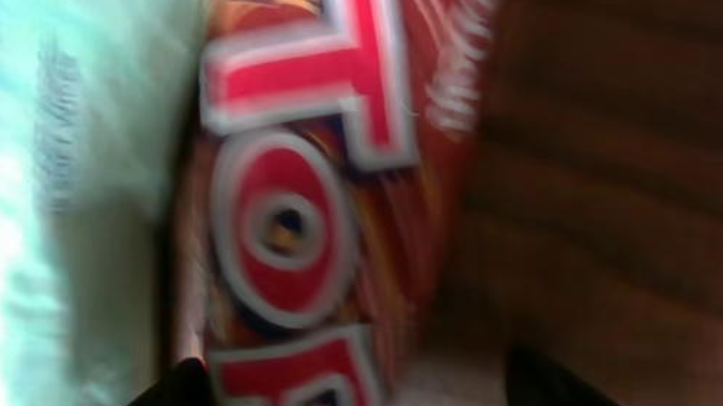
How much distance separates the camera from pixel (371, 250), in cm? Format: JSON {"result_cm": 7.8}
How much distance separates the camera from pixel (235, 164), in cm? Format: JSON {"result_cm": 7.4}
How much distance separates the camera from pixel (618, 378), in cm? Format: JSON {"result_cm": 9.5}
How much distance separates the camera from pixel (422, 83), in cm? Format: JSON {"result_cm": 7.6}
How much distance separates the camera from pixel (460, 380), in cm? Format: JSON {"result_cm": 9.8}
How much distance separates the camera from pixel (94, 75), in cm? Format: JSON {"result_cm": 6.2}
